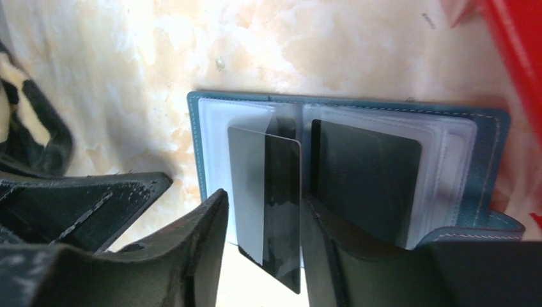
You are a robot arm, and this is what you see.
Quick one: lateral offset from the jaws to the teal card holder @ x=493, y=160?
About 9.1 cm right, I think.
